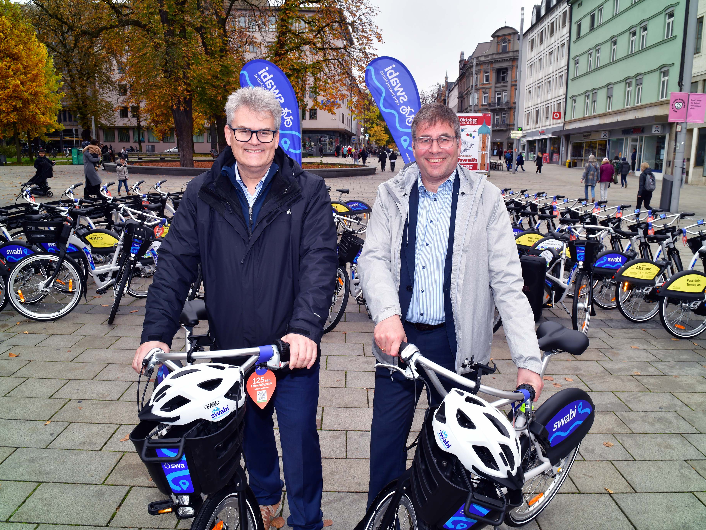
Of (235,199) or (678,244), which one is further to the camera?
(678,244)

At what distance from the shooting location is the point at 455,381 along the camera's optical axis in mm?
2076

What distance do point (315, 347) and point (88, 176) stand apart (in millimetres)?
15416

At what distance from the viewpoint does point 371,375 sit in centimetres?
479

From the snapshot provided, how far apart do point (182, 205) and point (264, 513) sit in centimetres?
153

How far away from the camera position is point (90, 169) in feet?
49.9

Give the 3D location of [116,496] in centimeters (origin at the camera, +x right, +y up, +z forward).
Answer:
(-131, -129, 300)

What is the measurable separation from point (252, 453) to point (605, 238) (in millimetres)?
9473

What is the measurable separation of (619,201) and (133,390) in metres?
20.9

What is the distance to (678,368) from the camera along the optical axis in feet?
16.6

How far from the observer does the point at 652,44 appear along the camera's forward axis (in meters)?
33.9

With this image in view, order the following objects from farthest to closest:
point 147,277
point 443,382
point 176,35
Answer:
point 176,35 → point 147,277 → point 443,382

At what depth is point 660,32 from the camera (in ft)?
109

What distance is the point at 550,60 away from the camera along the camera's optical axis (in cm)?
5492

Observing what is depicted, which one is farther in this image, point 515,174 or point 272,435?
point 515,174

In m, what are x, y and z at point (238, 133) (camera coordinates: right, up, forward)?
(-0.47, 0.53, 2.20)

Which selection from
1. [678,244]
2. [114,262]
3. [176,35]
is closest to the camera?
[114,262]

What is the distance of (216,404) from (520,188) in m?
24.1

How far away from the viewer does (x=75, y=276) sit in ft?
20.9

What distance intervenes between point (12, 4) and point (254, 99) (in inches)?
1681

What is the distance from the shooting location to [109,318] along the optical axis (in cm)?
621

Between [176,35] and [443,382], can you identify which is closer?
[443,382]

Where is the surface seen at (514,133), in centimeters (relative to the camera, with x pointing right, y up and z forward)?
(1106, 901, 3657)
